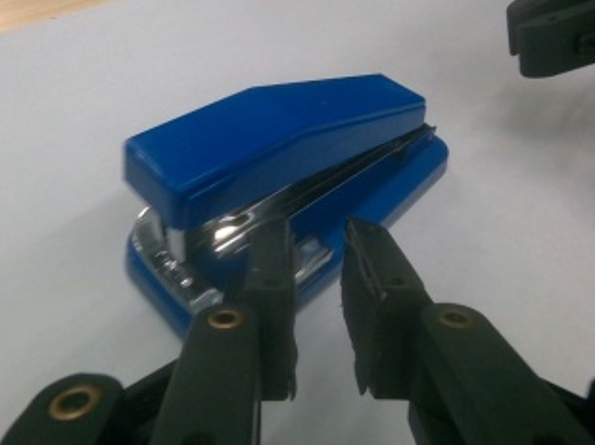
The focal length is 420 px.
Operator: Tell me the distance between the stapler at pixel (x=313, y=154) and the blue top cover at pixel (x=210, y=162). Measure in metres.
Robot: 0.035 m.
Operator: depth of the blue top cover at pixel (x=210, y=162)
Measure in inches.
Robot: 3.6 in.
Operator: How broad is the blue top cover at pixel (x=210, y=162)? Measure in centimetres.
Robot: 2.7 cm.
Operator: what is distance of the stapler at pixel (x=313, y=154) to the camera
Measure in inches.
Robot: 4.6 in.
